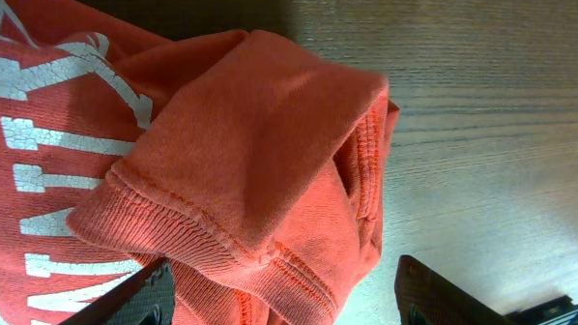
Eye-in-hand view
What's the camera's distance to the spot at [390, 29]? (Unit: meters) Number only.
0.157

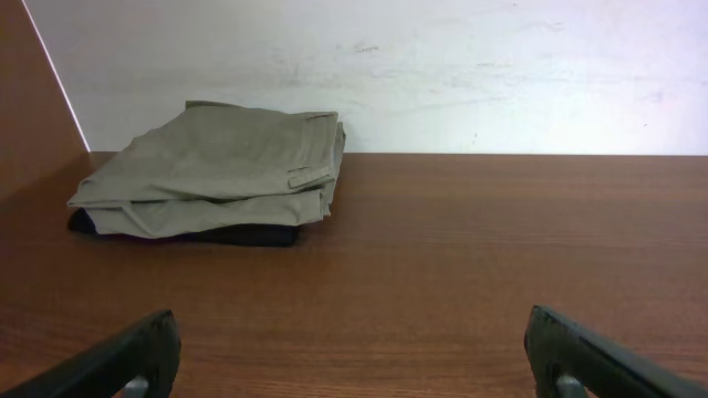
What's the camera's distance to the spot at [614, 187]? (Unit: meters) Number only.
0.499

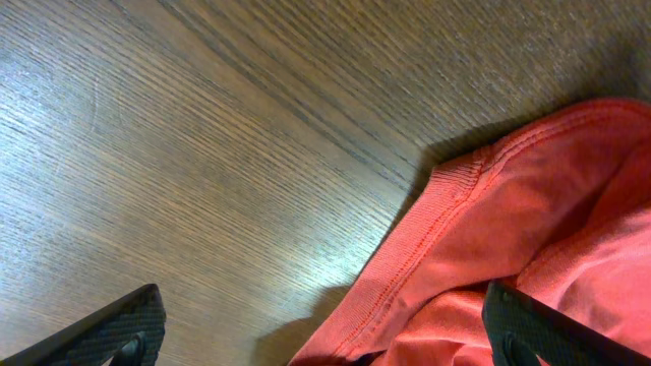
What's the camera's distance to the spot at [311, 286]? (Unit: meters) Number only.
0.180

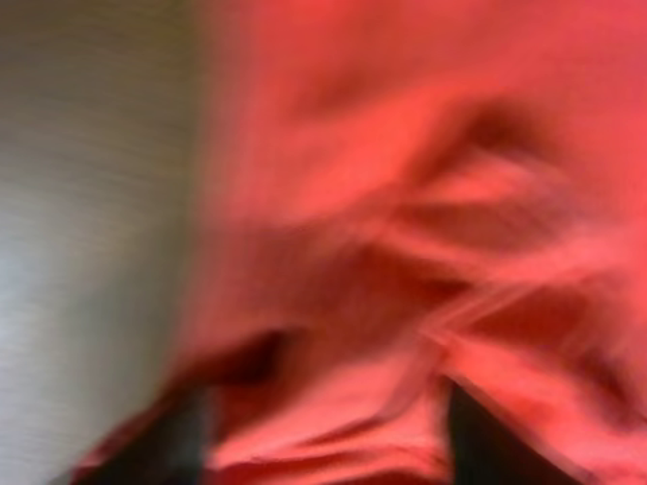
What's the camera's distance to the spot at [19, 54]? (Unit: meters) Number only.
0.135

